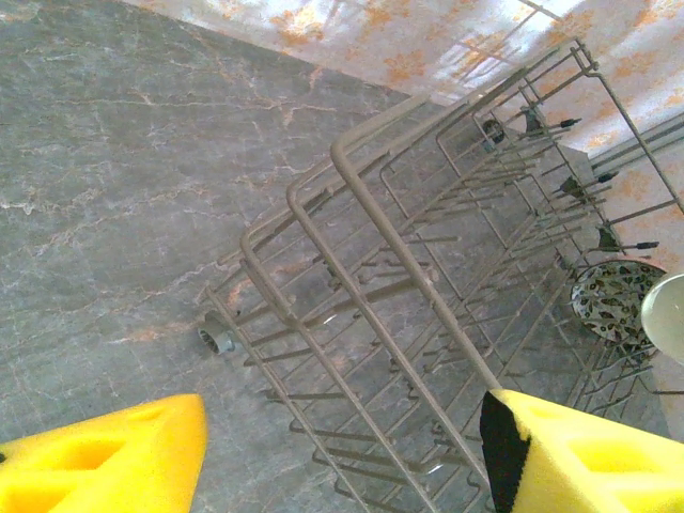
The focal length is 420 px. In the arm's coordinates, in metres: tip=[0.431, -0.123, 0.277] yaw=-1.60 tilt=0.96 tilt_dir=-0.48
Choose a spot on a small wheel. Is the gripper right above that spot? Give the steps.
Small wheel: pixel (217, 340)
Spot straight below the gripper: (154, 420)
Error right in the image ≈ 0.030 m
Error up in the image ≈ 0.055 m
Image right, in the arm's axes = (cos(yaw), sin(yaw)) = (cos(-1.60), sin(-1.60)) = (-0.029, -1.000)
Image up, in the arm's axes = (-sin(yaw), cos(yaw)) = (1.000, -0.029)
Move = error right × image right + error up × image up = 0.030 × (-0.029, -1.000) + 0.055 × (1.000, -0.029) = (0.054, -0.032) m
Goal = tip + move = (0.431, -0.123) + (0.054, -0.032) = (0.485, -0.155) m
Length of the move = √(0.054² + (-0.032)²) = 0.063 m
Lined up (within 0.02 m)? 0.063 ≥ 0.02, so no
